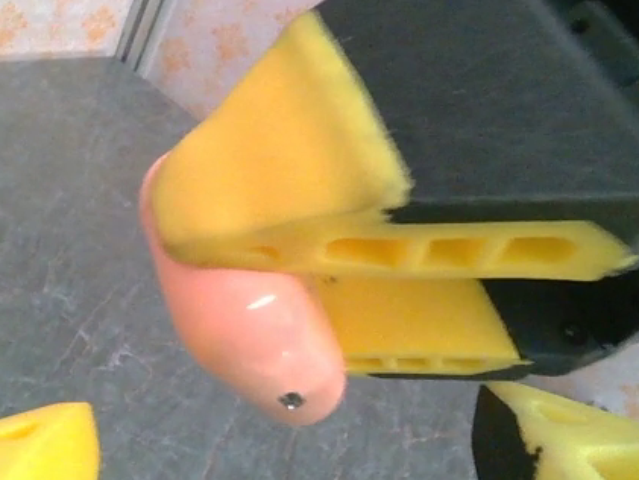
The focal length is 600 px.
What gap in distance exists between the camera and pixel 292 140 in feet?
0.27

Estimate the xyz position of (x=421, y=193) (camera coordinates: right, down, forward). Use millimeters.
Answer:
(13, -6, 76)

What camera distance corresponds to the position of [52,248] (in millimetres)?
457

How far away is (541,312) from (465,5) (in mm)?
81

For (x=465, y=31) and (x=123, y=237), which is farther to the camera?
(x=123, y=237)

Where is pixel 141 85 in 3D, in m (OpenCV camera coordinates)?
(-0.229, -0.199, 0.745)

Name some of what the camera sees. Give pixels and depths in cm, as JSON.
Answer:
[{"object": "case", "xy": [245, 322], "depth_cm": 9.4}]

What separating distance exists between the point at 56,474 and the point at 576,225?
0.245 ft

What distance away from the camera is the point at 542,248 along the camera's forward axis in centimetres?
8.6

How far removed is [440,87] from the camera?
8.1cm

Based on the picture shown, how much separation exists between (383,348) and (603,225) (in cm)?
6.5

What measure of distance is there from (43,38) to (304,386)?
0.71m

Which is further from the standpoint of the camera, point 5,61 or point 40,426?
point 5,61

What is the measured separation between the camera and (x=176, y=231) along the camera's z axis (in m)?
0.09

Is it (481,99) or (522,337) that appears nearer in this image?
(481,99)

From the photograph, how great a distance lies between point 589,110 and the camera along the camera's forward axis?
7.9 centimetres

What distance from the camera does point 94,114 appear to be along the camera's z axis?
63.6 centimetres

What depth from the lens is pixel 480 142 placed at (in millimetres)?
78
